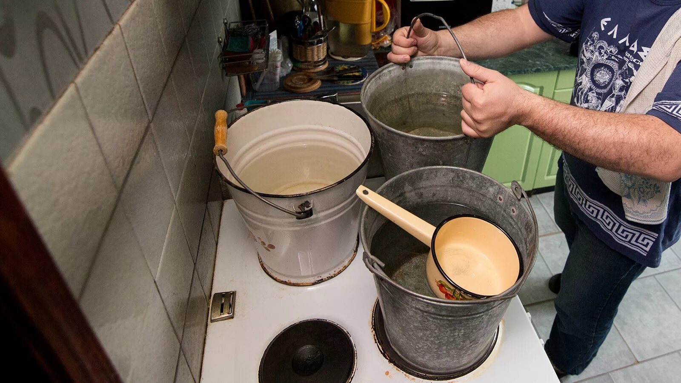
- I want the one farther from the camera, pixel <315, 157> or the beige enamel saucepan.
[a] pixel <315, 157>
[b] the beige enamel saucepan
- [a] pixel <315, 157>
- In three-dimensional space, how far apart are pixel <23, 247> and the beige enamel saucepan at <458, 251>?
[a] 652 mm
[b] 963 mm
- [a] 652 mm
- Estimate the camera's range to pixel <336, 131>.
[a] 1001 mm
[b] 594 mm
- [a] 1001 mm
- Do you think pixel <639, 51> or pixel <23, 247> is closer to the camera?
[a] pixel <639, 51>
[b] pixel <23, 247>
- [b] pixel <23, 247>
